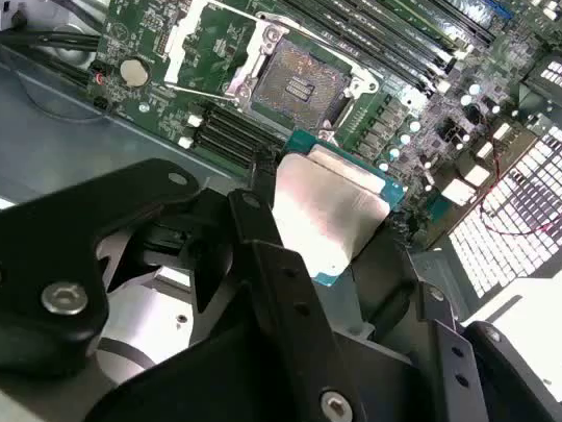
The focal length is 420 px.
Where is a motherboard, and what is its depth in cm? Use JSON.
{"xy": [401, 74], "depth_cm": 30.4}
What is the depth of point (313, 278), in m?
0.164
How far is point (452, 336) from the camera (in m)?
0.096
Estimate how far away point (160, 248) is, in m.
0.102
